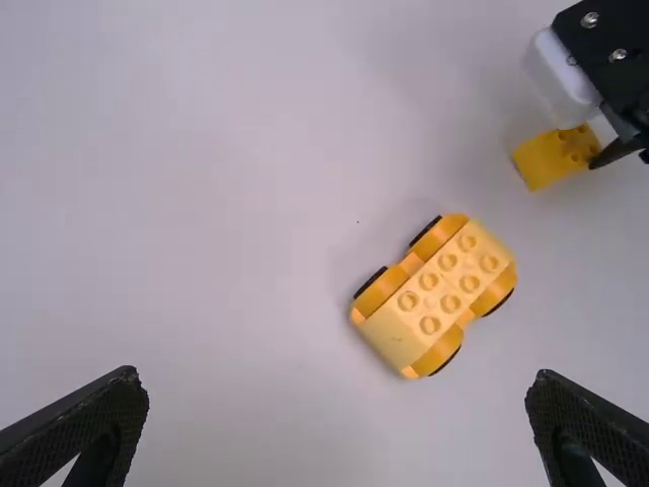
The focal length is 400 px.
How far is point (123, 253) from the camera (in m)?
0.235
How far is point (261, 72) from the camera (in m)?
0.282
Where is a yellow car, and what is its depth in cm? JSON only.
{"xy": [413, 309], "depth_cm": 19.9}
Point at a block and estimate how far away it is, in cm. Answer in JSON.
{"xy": [558, 154], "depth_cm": 25.6}
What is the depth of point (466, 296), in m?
0.206
